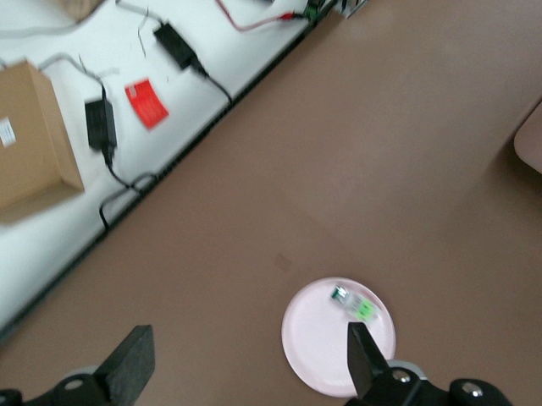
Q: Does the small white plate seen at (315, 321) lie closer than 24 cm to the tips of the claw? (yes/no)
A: No.
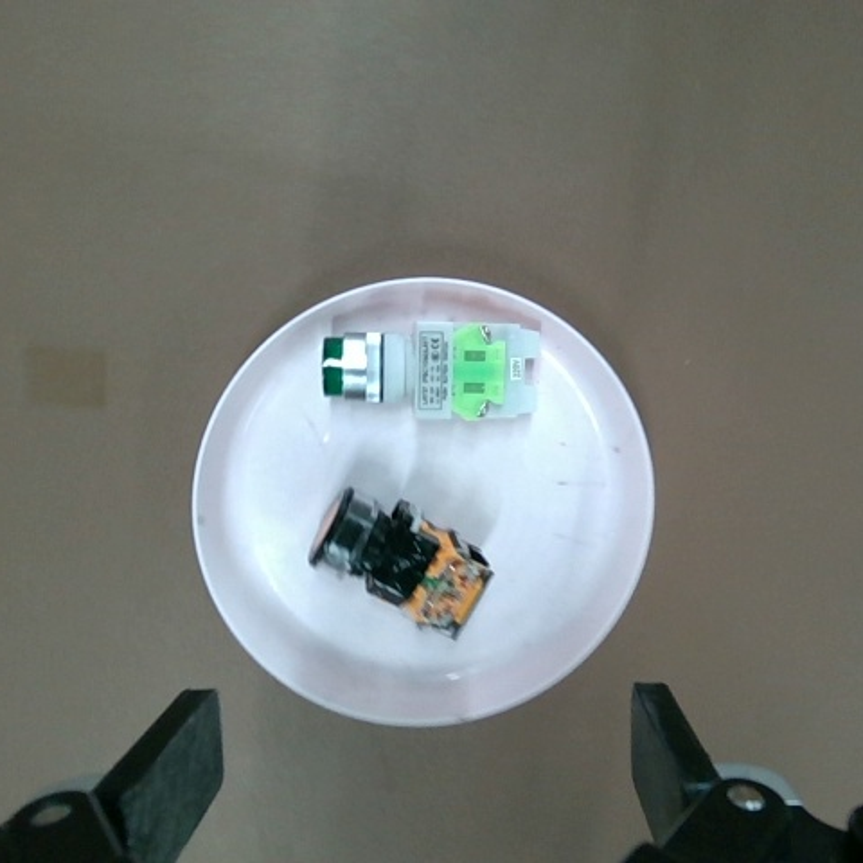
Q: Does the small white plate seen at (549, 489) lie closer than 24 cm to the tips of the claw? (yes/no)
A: Yes.
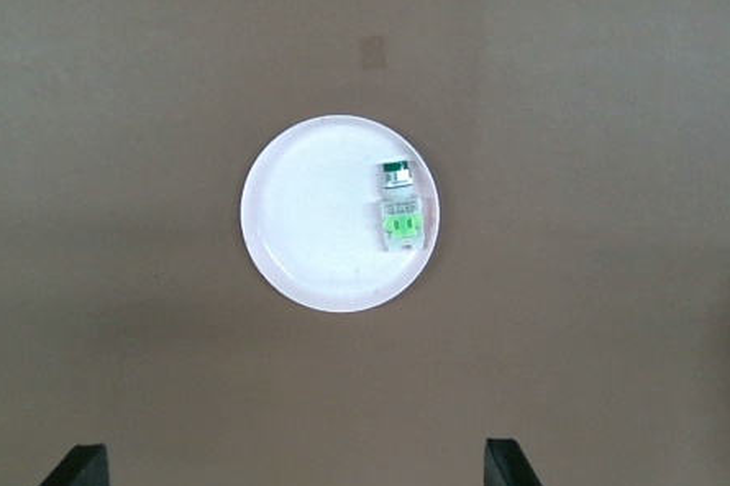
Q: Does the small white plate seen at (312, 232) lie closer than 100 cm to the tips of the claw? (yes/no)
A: Yes.
